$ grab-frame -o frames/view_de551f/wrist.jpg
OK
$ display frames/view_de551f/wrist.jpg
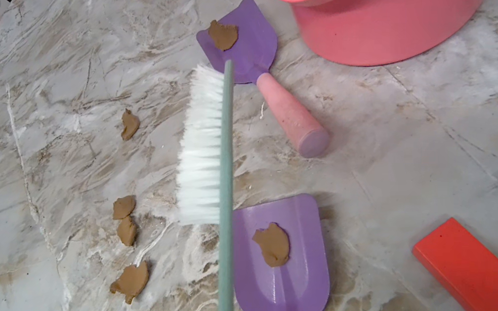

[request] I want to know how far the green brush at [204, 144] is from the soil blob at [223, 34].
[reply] 27.5 centimetres.
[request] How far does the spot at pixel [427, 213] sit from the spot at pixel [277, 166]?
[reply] 11.8 centimetres.
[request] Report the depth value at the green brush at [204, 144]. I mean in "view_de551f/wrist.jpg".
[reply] 12.5 centimetres.
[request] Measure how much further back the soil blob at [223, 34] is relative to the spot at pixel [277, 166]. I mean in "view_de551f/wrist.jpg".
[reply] 8.1 centimetres.
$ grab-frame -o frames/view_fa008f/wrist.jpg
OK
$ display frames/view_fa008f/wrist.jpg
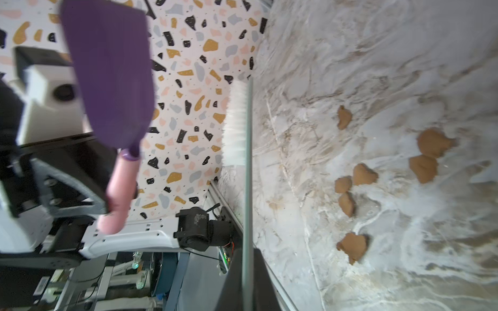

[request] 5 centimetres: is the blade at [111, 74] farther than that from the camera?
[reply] Yes.
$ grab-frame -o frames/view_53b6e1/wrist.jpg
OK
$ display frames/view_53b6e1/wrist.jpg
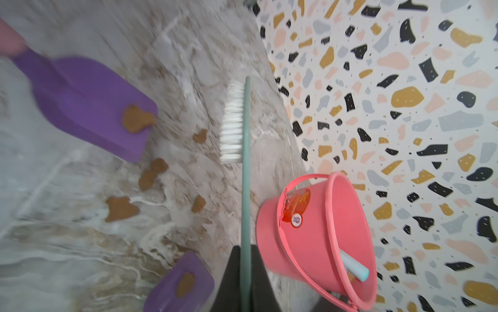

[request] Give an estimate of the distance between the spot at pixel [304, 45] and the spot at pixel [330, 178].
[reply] 51.7 centimetres.
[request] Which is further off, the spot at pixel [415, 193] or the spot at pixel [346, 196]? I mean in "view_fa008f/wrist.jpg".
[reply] The spot at pixel [346, 196].
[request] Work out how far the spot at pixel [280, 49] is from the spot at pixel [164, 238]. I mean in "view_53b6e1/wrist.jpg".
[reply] 70.5 centimetres.
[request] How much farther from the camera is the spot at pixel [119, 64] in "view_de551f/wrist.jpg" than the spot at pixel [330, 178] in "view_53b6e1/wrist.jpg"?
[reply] 14.3 centimetres.
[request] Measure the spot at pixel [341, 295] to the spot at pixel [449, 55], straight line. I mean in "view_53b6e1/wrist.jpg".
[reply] 57.2 centimetres.
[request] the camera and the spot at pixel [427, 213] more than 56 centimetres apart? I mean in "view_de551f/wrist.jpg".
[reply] No.
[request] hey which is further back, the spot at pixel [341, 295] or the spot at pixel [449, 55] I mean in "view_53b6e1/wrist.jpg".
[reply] The spot at pixel [449, 55].
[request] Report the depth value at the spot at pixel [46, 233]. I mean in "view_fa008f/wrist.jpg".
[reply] 37.3 centimetres.
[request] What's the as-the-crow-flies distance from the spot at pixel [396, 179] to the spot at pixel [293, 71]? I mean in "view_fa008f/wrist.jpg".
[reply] 32.8 centimetres.
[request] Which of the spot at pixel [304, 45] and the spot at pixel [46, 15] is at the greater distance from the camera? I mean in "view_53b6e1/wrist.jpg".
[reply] The spot at pixel [304, 45].
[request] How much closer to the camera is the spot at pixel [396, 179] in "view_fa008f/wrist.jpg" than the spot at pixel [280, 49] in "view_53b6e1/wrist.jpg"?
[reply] 47.6 centimetres.
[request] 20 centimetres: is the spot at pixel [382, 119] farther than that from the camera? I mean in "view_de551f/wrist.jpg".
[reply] Yes.
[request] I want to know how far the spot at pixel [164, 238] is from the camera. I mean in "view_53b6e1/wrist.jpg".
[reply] 25.8 centimetres.
